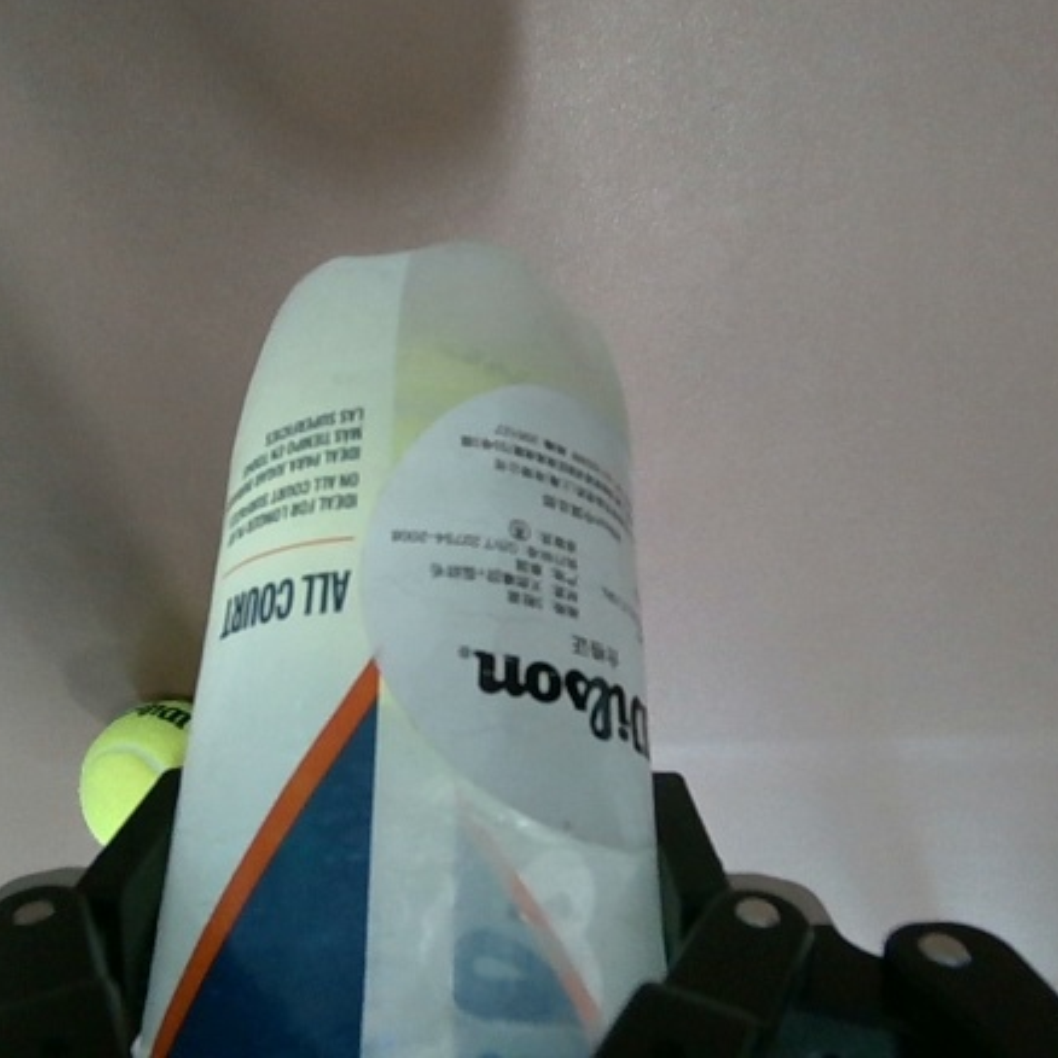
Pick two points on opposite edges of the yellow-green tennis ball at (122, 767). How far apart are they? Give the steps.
True size: about 6.0 cm
Edges: (82, 812), (182, 704)
Apparent size = sqrt((182 - 82)^2 + (812 - 704)^2) = 147 px
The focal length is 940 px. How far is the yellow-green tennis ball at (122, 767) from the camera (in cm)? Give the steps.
Distance from the camera = focal length * true size / apparent size = 940 * 6.0 / 147 = 38.4 cm
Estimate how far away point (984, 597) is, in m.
0.371
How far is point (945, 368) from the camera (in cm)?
28.5
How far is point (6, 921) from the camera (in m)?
0.109
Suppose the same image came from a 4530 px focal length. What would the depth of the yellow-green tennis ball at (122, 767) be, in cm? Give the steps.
Distance from the camera = focal length * true size / apparent size = 4530 * 6.0 / 147 = 184.9 cm
